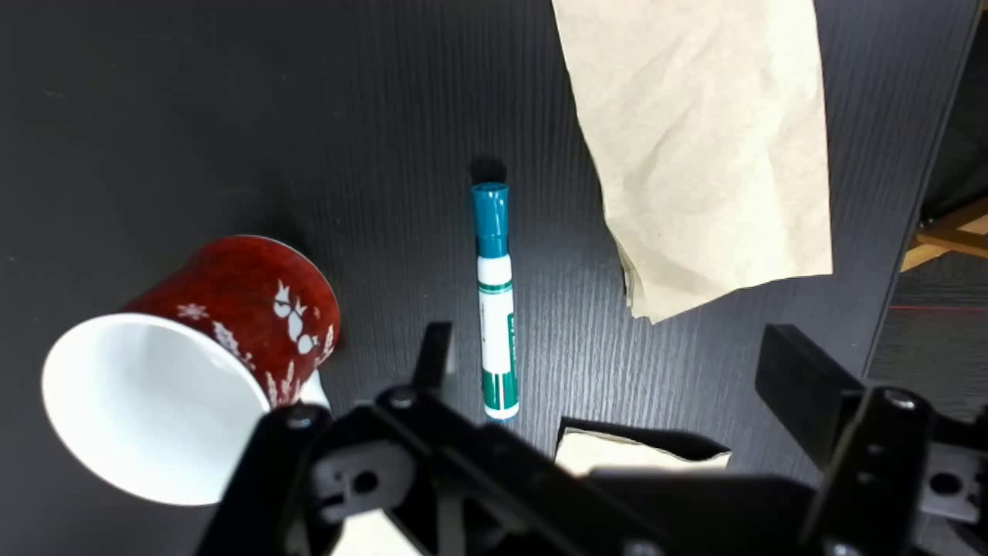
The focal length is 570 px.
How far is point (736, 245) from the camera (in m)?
0.290
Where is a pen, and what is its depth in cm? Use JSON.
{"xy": [495, 310], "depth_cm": 29.1}
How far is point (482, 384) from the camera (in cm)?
32.0
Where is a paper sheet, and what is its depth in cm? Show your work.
Pixel: (710, 170)
Edges: (594, 164), (824, 113)
Size in the image = sqrt((824 - 594)**2 + (164 - 113)**2) = 236 px
Actual size ~ 10.7 cm
Depth = focal length * actual size / size in the image = 570 * 10.7 / 236 = 25.8 cm
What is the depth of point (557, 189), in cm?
28.3
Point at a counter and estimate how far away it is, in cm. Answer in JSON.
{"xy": [370, 140], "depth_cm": 27.7}
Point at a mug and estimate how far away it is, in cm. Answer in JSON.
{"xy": [251, 297], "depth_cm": 24.8}
